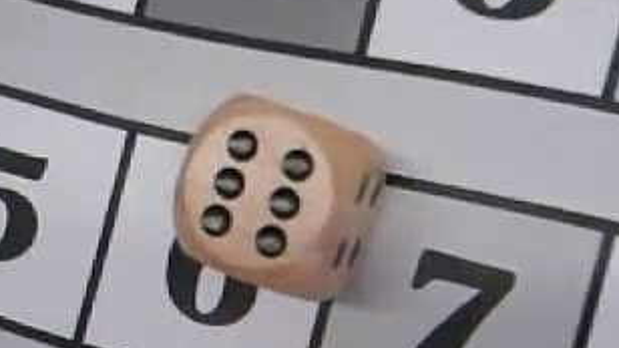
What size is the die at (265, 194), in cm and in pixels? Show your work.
Actual size ≈ 3.5 cm
Opposite edges: (181, 166), (370, 229)
Size in the image = sqrt((370 - 181)^2 + (229 - 166)^2) = 199 px
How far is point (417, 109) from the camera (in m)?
0.184
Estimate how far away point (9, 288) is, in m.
0.202
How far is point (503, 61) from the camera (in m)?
0.180
